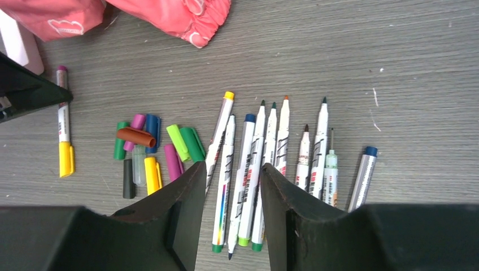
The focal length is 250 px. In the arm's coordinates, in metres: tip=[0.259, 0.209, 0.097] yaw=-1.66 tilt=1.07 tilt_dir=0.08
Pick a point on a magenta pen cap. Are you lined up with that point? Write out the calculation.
Magenta pen cap: pixel (173, 161)
Going straight down, the gripper lands at: (259, 172)
Gap right in the picture ≈ -0.084 m
Gap up in the picture ≈ 0.012 m
Picture right, in the arm's axes = (cos(yaw), sin(yaw)) = (cos(-1.66), sin(-1.66)) = (-0.089, -0.996)
Picture up, in the arm's axes = (-sin(yaw), cos(yaw)) = (0.996, -0.089)
Move = gap right · picture right + gap up · picture up = -0.084 · (-0.089, -0.996) + 0.012 · (0.996, -0.089) = (0.019, 0.083) m
New position = tip + move = (0.259, 0.209) + (0.019, 0.083) = (0.278, 0.292) m
Distance to move = √(0.019² + 0.083²) = 0.085 m
Lined up (within 0.02 m)? 0.085 ≥ 0.02, so no
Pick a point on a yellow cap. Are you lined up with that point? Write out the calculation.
Yellow cap: pixel (65, 149)
Going straight down, the gripper lands at: (259, 172)
Gap right in the picture ≈ -0.229 m
Gap up in the picture ≈ 0.029 m
Picture right, in the arm's axes = (cos(yaw), sin(yaw)) = (cos(-1.66), sin(-1.66)) = (-0.089, -0.996)
Picture up, in the arm's axes = (-sin(yaw), cos(yaw)) = (0.996, -0.089)
Move = gap right · picture right + gap up · picture up = -0.229 · (-0.089, -0.996) + 0.029 · (0.996, -0.089) = (0.049, 0.226) m
New position = tip + move = (0.259, 0.209) + (0.049, 0.226) = (0.308, 0.435) m
Distance to move = √(0.049² + 0.226²) = 0.231 m
Lined up (within 0.02 m)? 0.231 ≥ 0.02, so no
